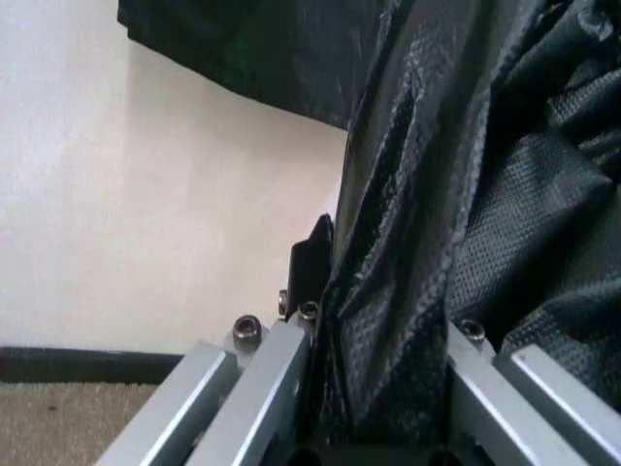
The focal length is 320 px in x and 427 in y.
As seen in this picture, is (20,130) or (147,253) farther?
(147,253)

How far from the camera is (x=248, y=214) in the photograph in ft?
1.275

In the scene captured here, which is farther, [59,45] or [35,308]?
[35,308]

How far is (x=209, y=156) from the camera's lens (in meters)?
0.339

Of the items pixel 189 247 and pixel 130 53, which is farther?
pixel 189 247

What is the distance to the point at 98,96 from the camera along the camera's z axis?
0.278 metres

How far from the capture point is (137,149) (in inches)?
12.23

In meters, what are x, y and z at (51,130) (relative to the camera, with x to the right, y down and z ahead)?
(-0.232, -0.070, 0.279)

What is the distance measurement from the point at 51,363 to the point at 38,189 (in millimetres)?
227

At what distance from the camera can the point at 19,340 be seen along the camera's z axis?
1.272 feet

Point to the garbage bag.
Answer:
(408,292)

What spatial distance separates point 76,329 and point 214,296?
6.96 inches

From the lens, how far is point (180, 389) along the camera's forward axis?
0.068m

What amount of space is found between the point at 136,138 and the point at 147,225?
8.1cm

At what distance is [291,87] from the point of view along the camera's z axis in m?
0.276

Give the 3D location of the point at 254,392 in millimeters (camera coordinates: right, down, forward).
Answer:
(-12, 25, 67)

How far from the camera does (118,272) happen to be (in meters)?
0.373
